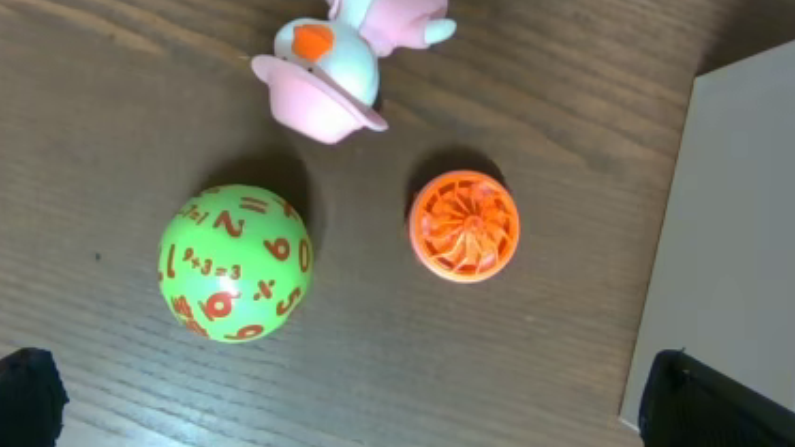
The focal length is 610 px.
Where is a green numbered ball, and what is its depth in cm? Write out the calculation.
Position in the image: (233, 260)
Endpoints: (234, 184), (234, 340)
Size in the image = 340 - 184 = 156 px
Actual size ≈ 6.2 cm
Distance from the camera = focal length · actual size / size in the image = 610 · 6.2 / 156 = 24.2 cm
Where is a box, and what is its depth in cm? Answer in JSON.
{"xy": [794, 295], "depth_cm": 21.9}
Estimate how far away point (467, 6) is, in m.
0.32
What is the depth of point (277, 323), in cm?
24.7
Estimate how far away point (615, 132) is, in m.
0.32
